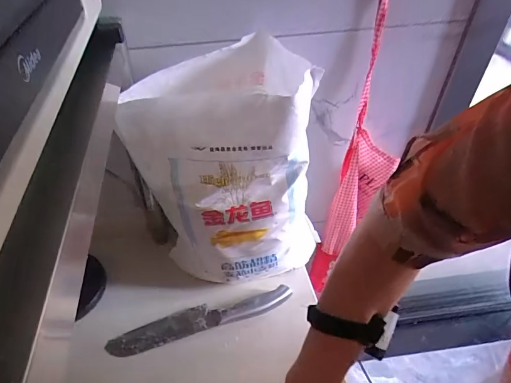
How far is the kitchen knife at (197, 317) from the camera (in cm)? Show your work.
Opposite edges: (105, 349), (291, 289)
Real span parallel to the image plane ≈ 31.3 cm
Span in pixels = √((291 - 105)² + (349 - 289)²) = 195 px
Focal length ≈ 360 px
Depth = focal length · real span / span in pixels = 360 · 31.3 / 195 = 57.8 cm
